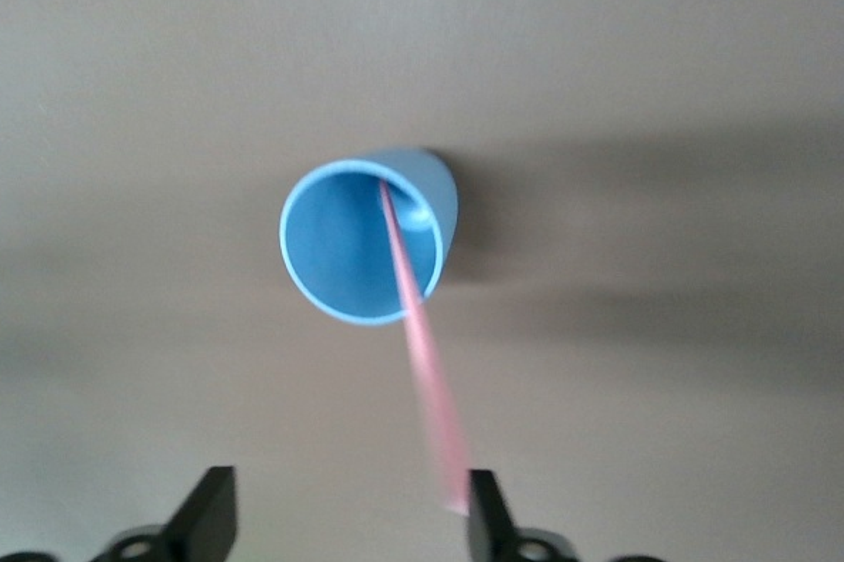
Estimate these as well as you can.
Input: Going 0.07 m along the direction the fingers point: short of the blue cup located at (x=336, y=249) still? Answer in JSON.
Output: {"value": true}
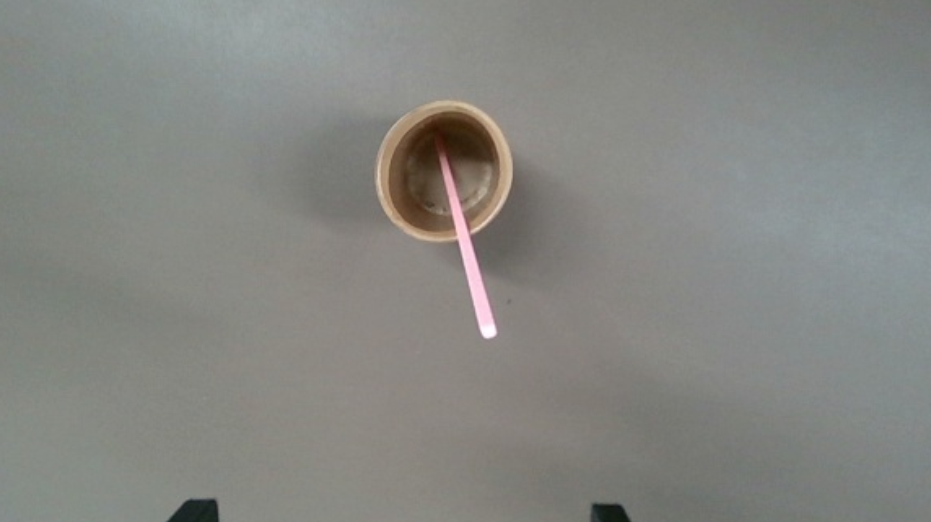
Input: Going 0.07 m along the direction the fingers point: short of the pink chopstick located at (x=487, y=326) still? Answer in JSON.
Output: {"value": true}
